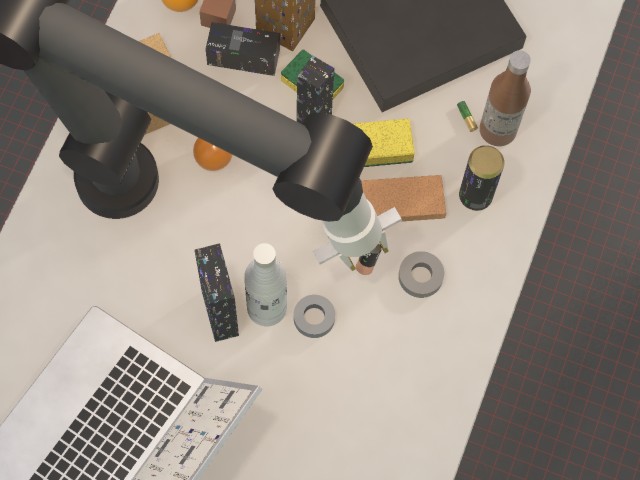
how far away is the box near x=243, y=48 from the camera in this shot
The camera depth at the box near x=243, y=48 is 224 centimeters.
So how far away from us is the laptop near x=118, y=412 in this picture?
Seen from the camera, the laptop near x=118, y=412 lies at a depth of 207 centimeters.
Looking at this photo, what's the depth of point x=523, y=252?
The camera sees point x=523, y=252 at a depth of 219 centimeters.
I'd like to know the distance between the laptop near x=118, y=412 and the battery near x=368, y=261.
A straight line from the laptop near x=118, y=412 to the battery near x=368, y=261 would be 42 centimeters long.
